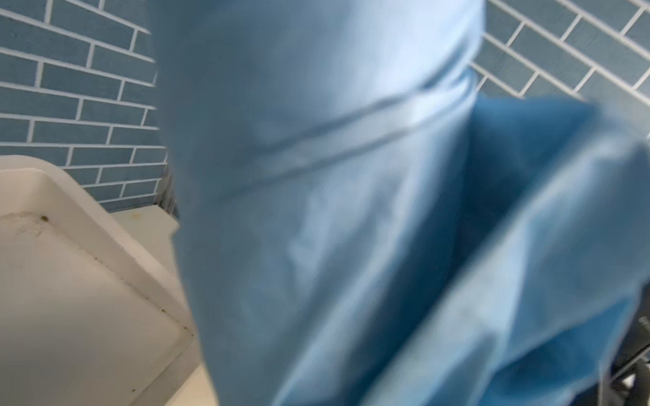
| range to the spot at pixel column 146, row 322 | 22.8 cm |
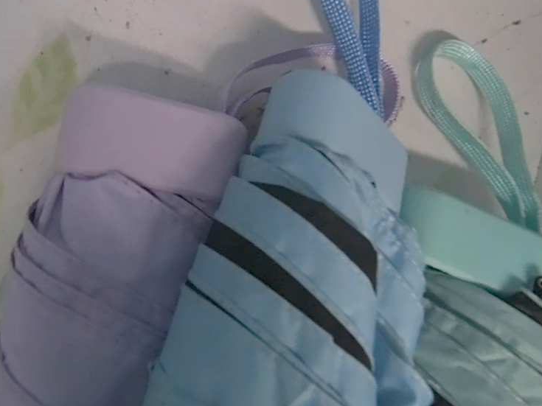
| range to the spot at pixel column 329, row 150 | 11.3 cm |
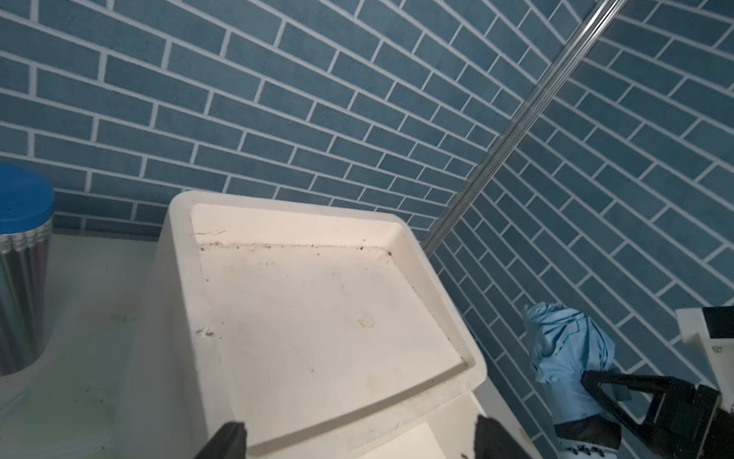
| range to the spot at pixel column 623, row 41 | 67.5 cm |
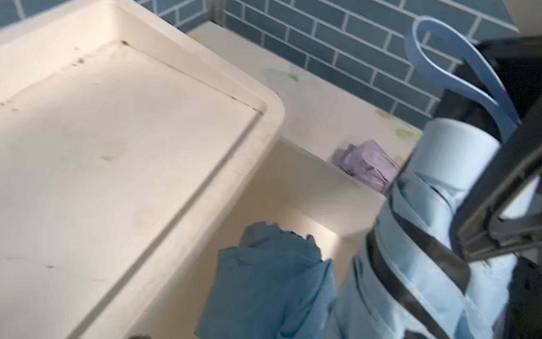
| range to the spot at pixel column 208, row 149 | 25.9 cm |
